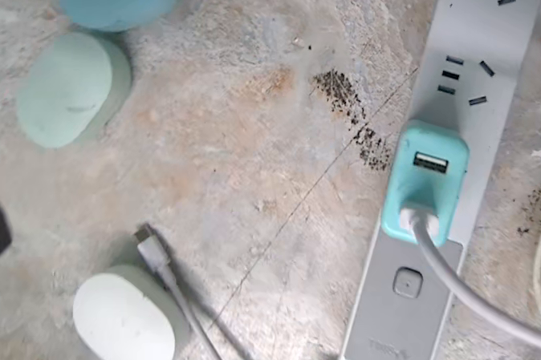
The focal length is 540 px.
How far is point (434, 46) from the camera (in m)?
0.238
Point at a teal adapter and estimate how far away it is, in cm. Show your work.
Position in the image: (434, 151)
Edge pixels: (390, 175), (459, 193)
Span in the image = √((459 − 390)² + (193 − 175)²) = 71 px
Physical span ≈ 2.6 cm
Distance from the camera = focal length × physical span ÷ span in the image = 540 × 2.6 ÷ 71 = 19.8 cm
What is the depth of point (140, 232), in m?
0.288
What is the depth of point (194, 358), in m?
0.295
